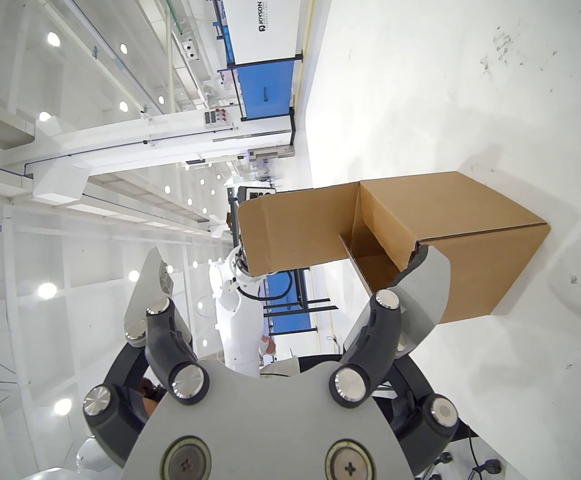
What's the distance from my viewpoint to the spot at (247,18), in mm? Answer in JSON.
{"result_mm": 2265}
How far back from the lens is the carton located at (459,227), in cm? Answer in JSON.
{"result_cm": 11.5}
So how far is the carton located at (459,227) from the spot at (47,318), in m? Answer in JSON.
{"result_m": 4.385}
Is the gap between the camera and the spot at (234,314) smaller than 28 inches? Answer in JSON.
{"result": true}
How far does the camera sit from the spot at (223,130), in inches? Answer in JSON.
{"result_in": 144.6}
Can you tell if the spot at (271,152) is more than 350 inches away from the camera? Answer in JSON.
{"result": false}
